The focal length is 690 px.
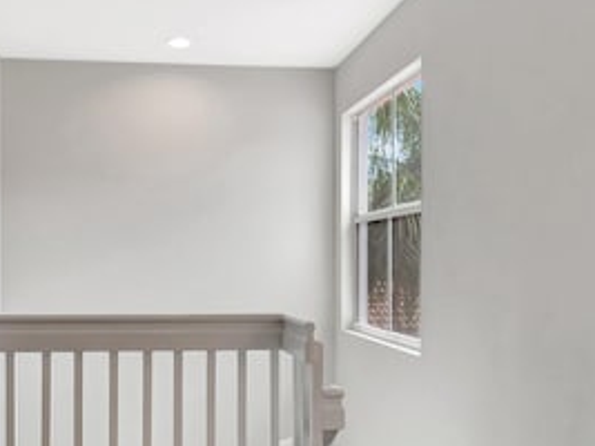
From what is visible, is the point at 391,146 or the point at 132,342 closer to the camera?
the point at 132,342

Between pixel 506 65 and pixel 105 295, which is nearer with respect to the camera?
pixel 506 65

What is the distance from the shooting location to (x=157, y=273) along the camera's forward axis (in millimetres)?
4552

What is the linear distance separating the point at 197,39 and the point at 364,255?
5.46ft

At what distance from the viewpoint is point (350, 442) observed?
4.16 meters

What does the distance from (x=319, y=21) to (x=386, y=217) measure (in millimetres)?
1137

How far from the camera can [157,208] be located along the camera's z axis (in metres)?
4.59

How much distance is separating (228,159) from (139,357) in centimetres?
145

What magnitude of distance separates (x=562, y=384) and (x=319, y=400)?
79 cm

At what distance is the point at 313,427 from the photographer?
6.29 feet

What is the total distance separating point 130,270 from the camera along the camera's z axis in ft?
14.8

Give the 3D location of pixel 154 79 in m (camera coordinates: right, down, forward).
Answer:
(-0.96, -0.95, 4.61)

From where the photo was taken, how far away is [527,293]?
241 cm

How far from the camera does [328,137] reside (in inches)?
190

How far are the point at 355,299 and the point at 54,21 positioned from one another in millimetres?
2466

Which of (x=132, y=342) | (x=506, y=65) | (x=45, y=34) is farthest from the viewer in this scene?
(x=45, y=34)

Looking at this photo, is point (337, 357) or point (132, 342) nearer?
point (132, 342)

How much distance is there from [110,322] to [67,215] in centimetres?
258

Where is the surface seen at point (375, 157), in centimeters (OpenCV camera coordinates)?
(46, -39, 433)

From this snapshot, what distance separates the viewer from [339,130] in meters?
4.71

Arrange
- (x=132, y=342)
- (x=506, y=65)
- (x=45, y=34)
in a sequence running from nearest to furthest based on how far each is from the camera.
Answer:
(x=132, y=342), (x=506, y=65), (x=45, y=34)

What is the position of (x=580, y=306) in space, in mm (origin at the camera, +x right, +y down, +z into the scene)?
(827, 254, 2136)

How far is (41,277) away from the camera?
14.4 ft
